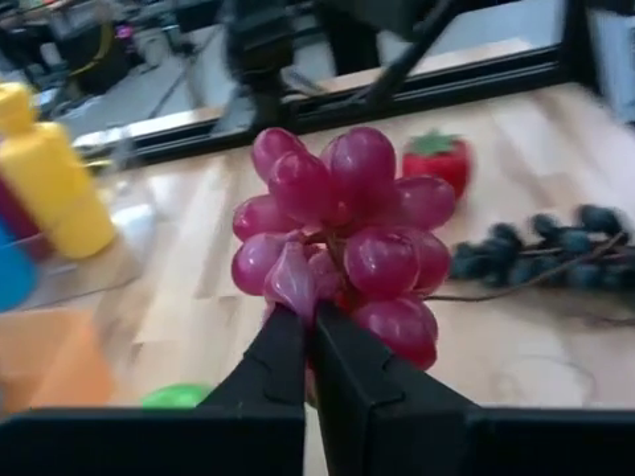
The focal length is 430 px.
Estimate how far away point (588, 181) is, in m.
0.364
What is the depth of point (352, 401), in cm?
6.8
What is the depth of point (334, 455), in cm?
8.1
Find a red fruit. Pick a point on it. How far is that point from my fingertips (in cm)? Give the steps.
Where the fingertips would meet: at (307, 316), depth ~ 11.0 cm
Red fruit: at (437, 158), depth ~ 34.9 cm
Forward = object depth - fingertip depth = 34.9 - 11.0 = 23.9 cm
Right of the fingertips ~ 12.8 cm
Down from the fingertips ~ -8.7 cm
Distance = sqrt(forward**2 + right**2 + down**2) = sqrt(23.9**2 + 12.8**2 + (-8.7)**2) = 28.5 cm
